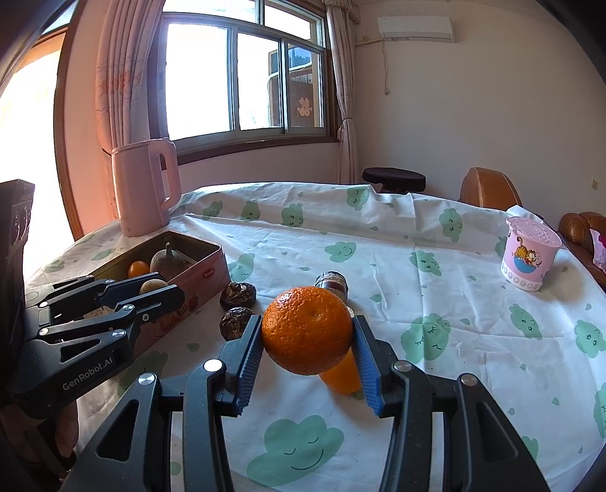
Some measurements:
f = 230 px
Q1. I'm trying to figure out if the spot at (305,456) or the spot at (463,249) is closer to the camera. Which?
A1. spot at (305,456)

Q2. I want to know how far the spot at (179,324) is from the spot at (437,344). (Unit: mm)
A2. 256

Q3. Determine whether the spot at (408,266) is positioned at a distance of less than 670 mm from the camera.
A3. Yes

